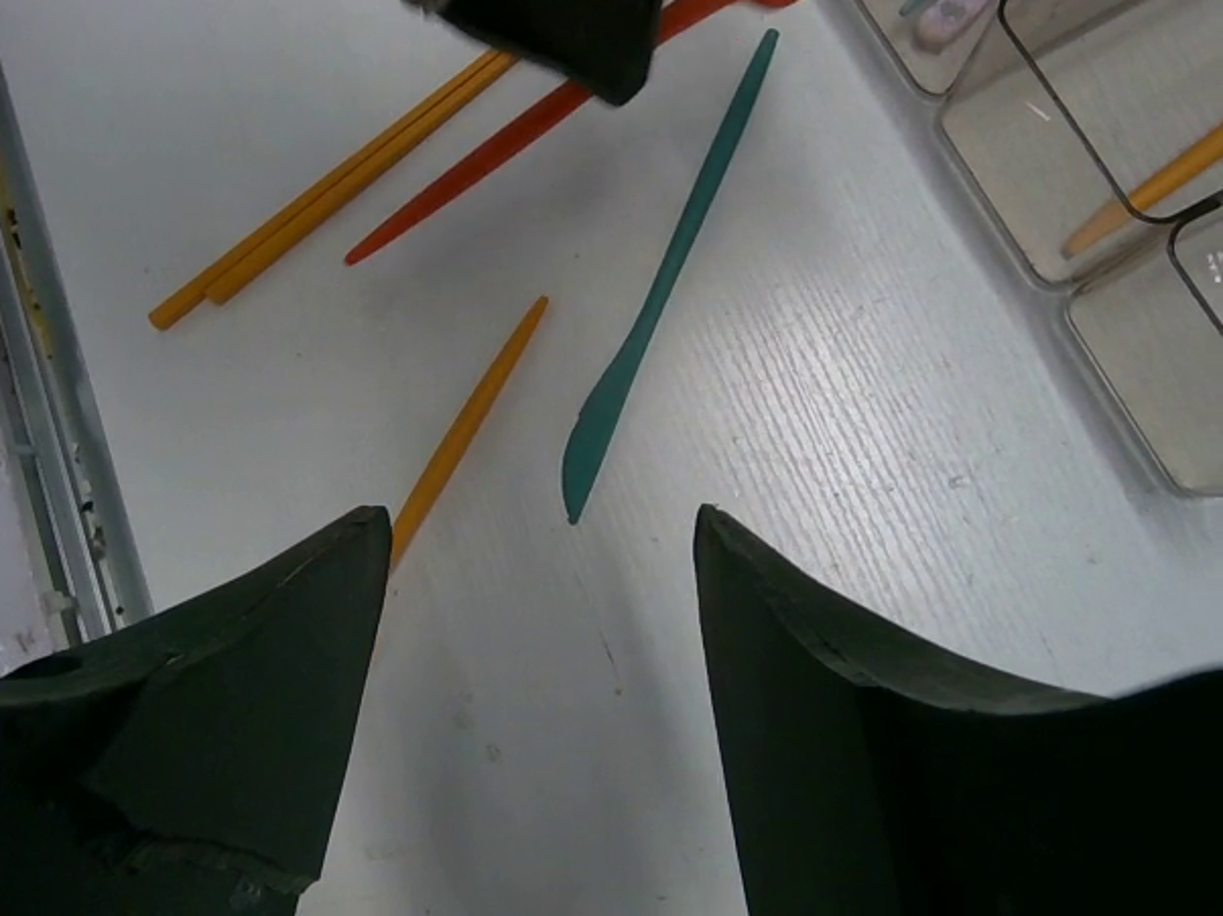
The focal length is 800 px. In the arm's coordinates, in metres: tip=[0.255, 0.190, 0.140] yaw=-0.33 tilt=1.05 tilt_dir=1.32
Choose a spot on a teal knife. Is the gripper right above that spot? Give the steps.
Teal knife: pixel (598, 419)
Spot straight below the gripper: (604, 546)
Gap right in the picture ≈ -0.002 m
Gap up in the picture ≈ 0.044 m
Picture right, in the arm's axes = (cos(yaw), sin(yaw)) = (cos(-0.33), sin(-0.33)) = (0.946, -0.324)
Picture up, in the arm's axes = (-sin(yaw), cos(yaw)) = (0.324, 0.946)
Move = gap right * picture right + gap up * picture up = -0.002 * (0.946, -0.324) + 0.044 * (0.324, 0.946) = (0.012, 0.042) m
New position = tip + move = (0.255, 0.190) + (0.012, 0.042) = (0.267, 0.232) m
Length of the move = sqrt(0.012^2 + 0.042^2) = 0.044 m
Lined up (within 0.02 m)? 0.044 >= 0.02, so no
